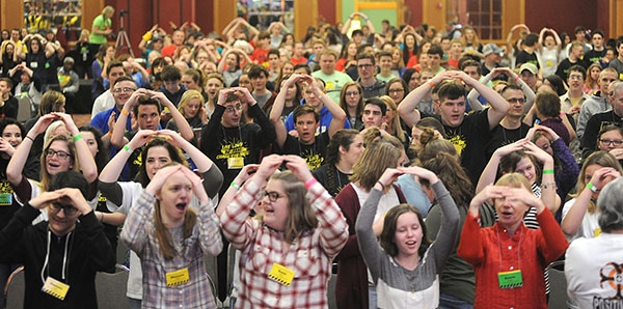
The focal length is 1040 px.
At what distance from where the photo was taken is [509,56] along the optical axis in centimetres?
2186

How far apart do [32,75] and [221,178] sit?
963 cm

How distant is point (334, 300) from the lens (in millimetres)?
5820

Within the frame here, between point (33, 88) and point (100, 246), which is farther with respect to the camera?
point (33, 88)

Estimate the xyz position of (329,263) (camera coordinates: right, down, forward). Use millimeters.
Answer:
(88, 530, 5059)

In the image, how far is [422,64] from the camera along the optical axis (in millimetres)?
13617

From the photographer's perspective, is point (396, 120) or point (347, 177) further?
point (396, 120)

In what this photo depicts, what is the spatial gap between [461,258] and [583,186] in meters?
0.92

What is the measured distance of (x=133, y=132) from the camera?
7.97m

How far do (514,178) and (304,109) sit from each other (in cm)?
282

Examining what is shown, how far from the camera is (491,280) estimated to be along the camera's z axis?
16.8 feet

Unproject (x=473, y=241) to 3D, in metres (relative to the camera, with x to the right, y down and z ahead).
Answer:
(0.78, 0.42, 5.02)

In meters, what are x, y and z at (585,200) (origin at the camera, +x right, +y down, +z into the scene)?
(1.42, 0.24, 5.43)

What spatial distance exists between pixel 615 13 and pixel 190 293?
19.4 metres

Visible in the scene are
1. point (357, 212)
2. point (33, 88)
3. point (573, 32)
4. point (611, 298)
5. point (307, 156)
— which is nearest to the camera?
point (611, 298)

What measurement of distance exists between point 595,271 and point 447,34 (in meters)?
17.8

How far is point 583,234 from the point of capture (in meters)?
5.69

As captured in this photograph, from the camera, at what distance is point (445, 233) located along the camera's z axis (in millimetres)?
5129

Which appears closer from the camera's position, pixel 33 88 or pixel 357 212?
pixel 357 212

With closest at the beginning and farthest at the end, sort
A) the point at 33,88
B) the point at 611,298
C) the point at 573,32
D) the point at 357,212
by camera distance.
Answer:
the point at 611,298 → the point at 357,212 → the point at 33,88 → the point at 573,32

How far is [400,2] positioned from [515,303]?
2179 centimetres

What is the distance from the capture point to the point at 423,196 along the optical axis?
19.7ft

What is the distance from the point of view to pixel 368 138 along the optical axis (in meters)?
6.76
